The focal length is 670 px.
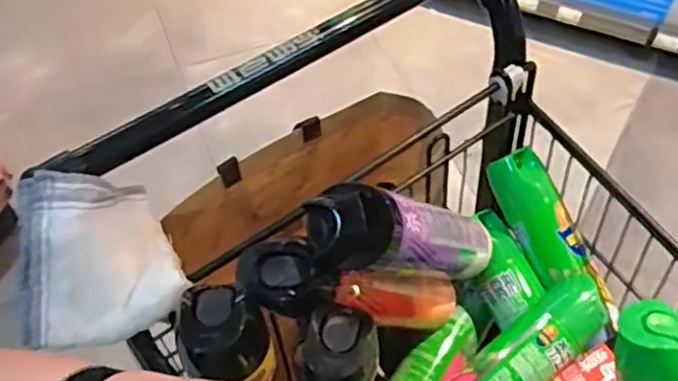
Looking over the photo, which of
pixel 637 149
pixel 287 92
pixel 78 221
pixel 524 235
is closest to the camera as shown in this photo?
pixel 78 221

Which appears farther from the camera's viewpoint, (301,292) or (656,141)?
(656,141)

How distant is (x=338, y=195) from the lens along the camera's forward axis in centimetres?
47.0

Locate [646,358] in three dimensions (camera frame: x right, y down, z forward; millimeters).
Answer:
(225, 123, 488)

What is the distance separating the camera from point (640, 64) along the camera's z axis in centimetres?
218.8

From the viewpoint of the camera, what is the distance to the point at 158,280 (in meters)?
0.49

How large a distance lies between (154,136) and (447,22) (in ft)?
5.13

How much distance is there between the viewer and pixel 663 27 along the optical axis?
2079 millimetres

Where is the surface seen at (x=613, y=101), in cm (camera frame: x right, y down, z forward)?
(82.9, -26.8, 202.0)

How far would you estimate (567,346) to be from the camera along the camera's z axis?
61.5 centimetres

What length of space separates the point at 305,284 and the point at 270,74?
0.19m

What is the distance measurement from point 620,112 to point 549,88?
33.8 cm

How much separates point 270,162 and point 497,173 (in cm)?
25.0

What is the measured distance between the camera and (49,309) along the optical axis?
18.27 inches

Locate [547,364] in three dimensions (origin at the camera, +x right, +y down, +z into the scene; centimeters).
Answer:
(18.9, 15.8, 60.6)

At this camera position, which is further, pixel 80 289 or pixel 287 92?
pixel 287 92

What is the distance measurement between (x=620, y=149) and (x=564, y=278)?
1.63 meters

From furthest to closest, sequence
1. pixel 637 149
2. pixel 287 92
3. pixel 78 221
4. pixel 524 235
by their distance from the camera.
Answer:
1. pixel 637 149
2. pixel 287 92
3. pixel 524 235
4. pixel 78 221

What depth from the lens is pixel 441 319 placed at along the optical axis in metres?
0.69

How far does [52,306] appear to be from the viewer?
465 mm

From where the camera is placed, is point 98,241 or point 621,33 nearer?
point 98,241

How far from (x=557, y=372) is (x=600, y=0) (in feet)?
5.84

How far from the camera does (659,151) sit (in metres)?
2.09
